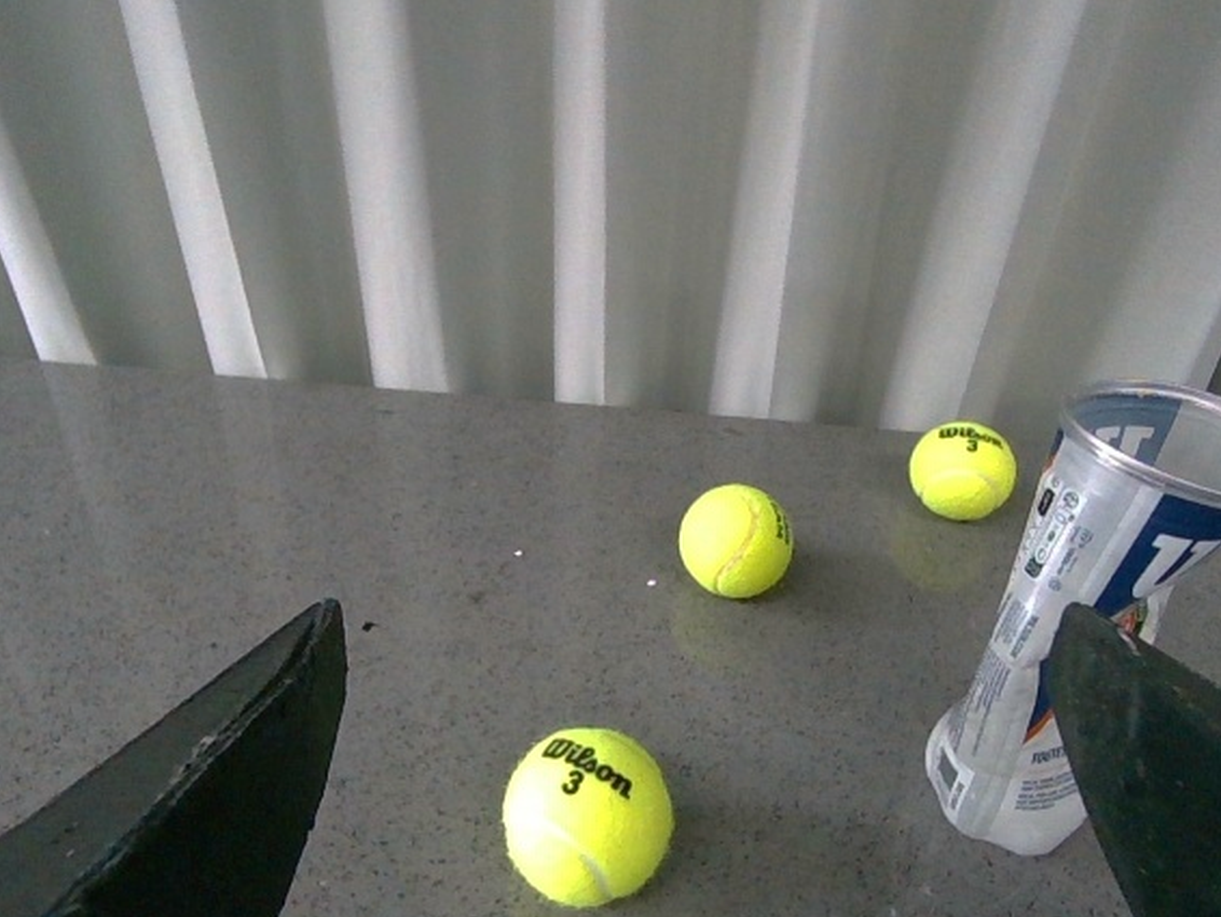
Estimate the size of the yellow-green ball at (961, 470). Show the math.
Actual span ≈ 6.9 cm
Edges: (927, 506), (998, 434)
Span in the image = √((998 - 927)² + (506 - 434)²) = 101 px
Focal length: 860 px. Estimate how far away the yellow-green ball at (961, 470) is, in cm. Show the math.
Depth = focal length × actual span / span in the image = 860 × 6.9 / 101 = 58.8 cm
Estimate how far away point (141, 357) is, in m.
0.771
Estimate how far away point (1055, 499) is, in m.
0.301
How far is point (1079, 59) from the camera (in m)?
0.549
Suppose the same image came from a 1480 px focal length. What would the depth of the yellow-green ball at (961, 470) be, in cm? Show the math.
Depth = focal length × actual span / span in the image = 1480 × 6.9 / 101 = 101.1 cm
